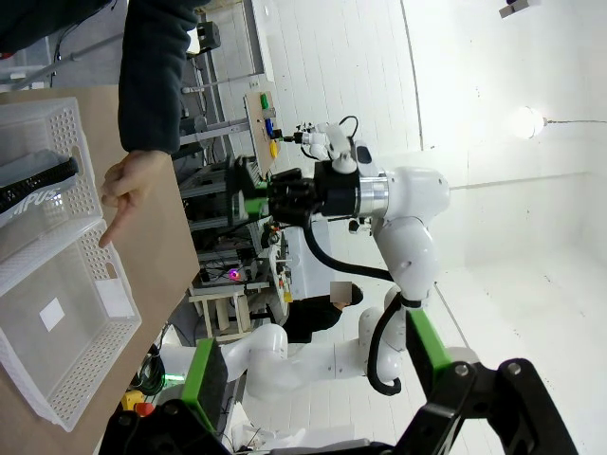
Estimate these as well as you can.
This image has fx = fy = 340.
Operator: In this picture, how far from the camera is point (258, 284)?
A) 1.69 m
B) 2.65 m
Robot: B
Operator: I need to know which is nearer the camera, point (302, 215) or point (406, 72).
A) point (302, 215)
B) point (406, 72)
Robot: A
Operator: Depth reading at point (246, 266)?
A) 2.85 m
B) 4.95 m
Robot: A
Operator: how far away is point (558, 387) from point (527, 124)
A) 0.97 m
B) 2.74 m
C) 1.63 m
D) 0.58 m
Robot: B
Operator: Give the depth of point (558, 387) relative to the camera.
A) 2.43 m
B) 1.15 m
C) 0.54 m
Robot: A
